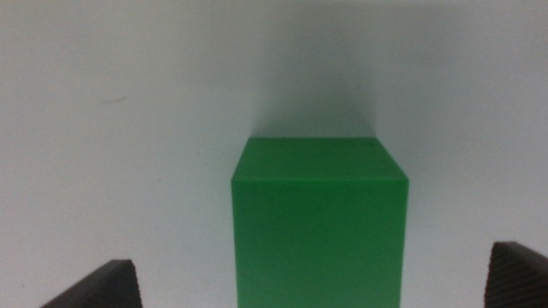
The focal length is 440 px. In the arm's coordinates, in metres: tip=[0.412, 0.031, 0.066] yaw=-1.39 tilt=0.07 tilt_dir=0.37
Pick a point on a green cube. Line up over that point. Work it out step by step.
Green cube: at (320, 235)
Spot straight below the gripper: (309, 257)
Error right in the image ≈ 0.003 m
Error up in the image ≈ 0.007 m
Image right, in the arm's axes = (cos(yaw), sin(yaw)) = (cos(-1.39), sin(-1.39)) = (0.180, -0.984)
Image up, in the arm's axes = (-sin(yaw), cos(yaw)) = (0.984, 0.180)
Move = error right · image right + error up · image up = 0.003 · (0.180, -0.984) + 0.007 · (0.984, 0.180) = (0.007, -0.002) m
Goal = tip + move = (0.412, 0.031) + (0.007, -0.002) = (0.419, 0.029) m
Distance to move = √(0.007² + (-0.002)²) = 0.007 m
Already lined up (within 0.02 m)? 0.007 < 0.02, so yes
